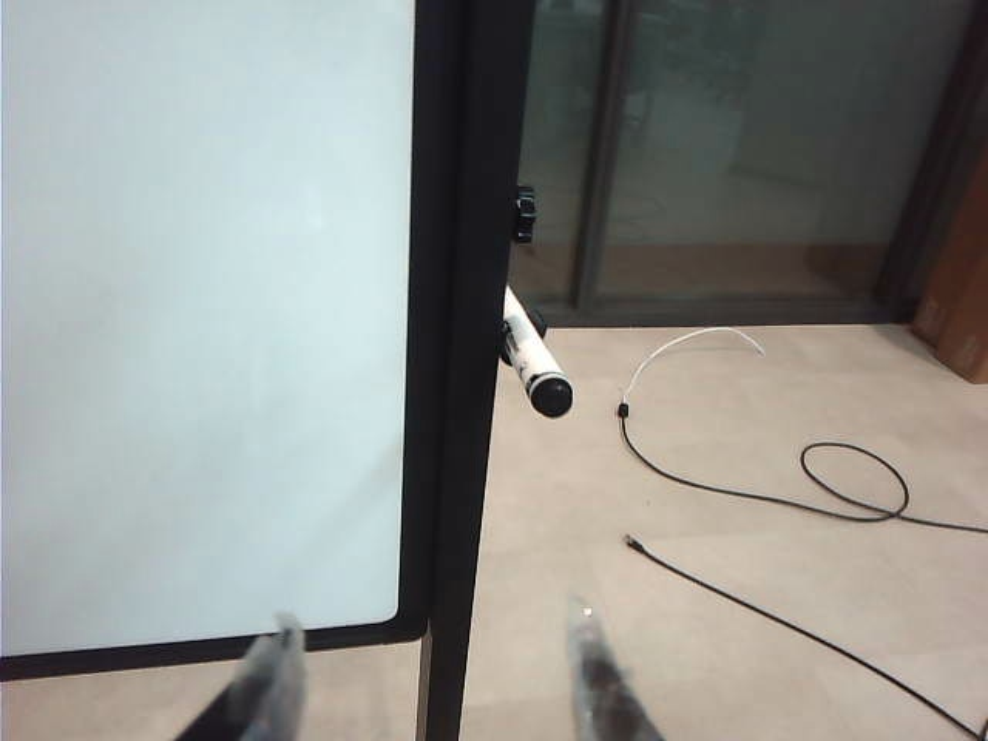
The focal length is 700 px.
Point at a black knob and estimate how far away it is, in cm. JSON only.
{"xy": [527, 193], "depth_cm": 26.6}
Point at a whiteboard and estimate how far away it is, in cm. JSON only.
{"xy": [207, 155], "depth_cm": 23.7}
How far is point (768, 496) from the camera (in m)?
1.560
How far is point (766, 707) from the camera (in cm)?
109.6
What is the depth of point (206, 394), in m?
0.279
